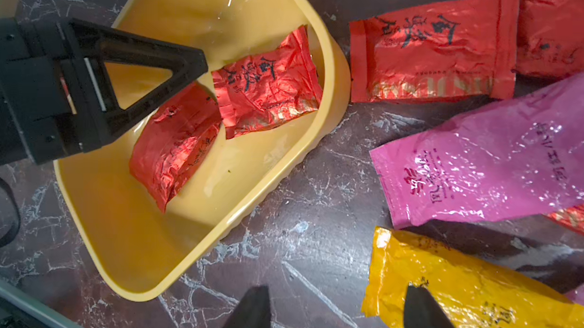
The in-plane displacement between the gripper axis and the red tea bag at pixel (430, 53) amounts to 0.056 m to the right and 0.035 m up.
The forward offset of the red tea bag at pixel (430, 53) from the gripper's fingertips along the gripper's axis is 0.127 m.
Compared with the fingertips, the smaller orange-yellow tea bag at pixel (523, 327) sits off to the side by 0.097 m to the right.
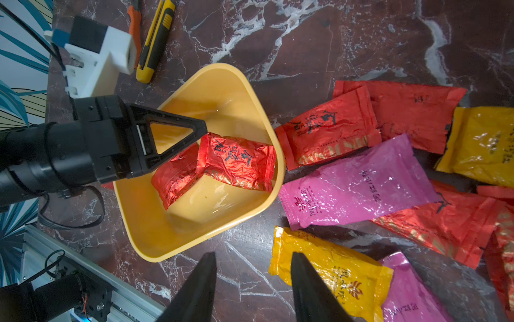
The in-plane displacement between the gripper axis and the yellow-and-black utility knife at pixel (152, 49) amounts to 0.174 m to the left and 0.105 m up.
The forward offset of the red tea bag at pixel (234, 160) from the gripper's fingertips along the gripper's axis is 0.125 m.
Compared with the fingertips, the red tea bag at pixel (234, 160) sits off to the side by 0.022 m to the left.
